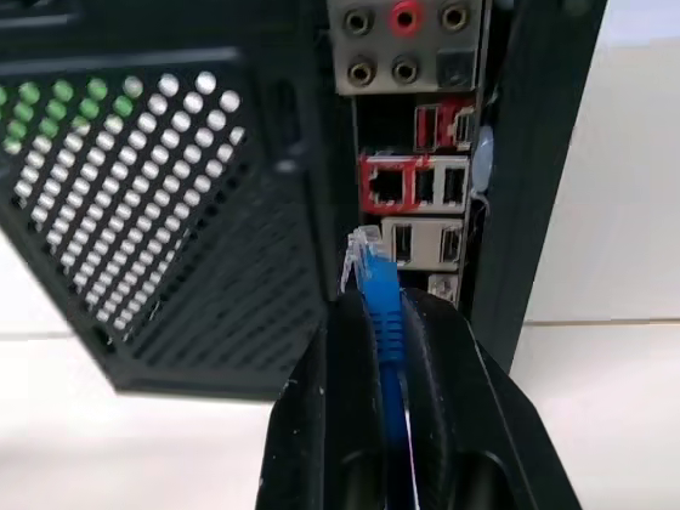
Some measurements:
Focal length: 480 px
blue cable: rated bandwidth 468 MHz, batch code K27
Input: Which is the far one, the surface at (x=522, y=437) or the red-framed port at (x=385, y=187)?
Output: red-framed port at (x=385, y=187)
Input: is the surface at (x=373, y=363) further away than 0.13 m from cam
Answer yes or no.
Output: no
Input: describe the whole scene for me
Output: a black gripper is holding a blue cable with a clear plastic connector in front of a panel of ports on a black case. the panel has round audio jacks at the top and rectangular ports below, some of them framed in red. to the left is a black section with lots of round vent holes, and the surface around the case is white.
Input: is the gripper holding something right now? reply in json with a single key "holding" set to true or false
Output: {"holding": true}
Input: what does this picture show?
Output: a black gripper holding a blue network cable up near the ports on the back of a black computer case.
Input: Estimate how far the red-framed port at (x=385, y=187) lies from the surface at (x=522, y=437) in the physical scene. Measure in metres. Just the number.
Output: 0.106
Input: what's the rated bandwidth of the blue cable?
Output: 468 MHz
